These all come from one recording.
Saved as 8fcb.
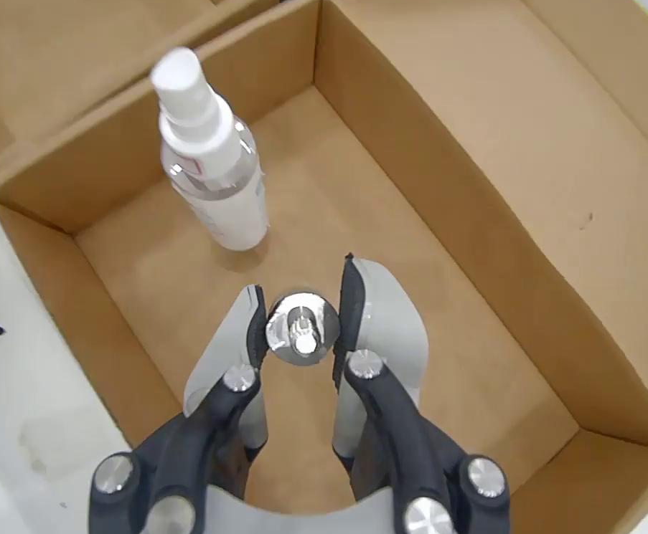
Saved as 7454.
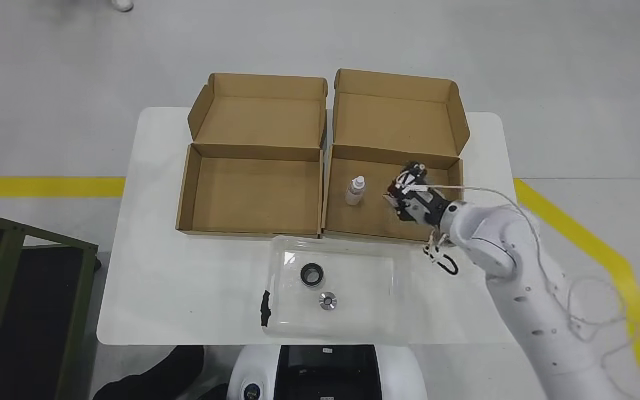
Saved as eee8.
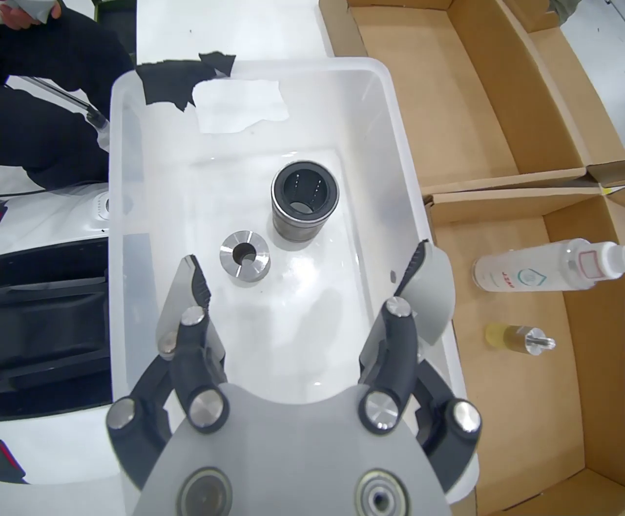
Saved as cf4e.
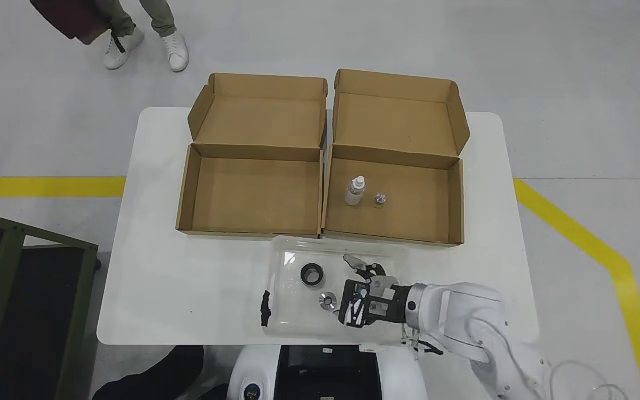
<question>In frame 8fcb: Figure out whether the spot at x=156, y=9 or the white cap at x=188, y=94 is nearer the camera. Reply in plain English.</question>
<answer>The nearer to the camera, of the white cap at x=188, y=94 and the spot at x=156, y=9, is the white cap at x=188, y=94.</answer>
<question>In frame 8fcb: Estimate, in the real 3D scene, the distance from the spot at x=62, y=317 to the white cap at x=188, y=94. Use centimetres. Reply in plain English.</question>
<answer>The straight-line distance between the spot at x=62, y=317 and the white cap at x=188, y=94 is 12.2 centimeters.</answer>
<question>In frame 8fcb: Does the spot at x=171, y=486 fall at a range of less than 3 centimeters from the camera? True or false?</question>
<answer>false</answer>
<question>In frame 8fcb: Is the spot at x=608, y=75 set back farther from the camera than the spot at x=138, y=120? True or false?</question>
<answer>true</answer>
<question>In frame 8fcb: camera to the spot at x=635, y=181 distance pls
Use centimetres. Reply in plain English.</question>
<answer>The spot at x=635, y=181 sits 24.0 centimeters from the camera.</answer>
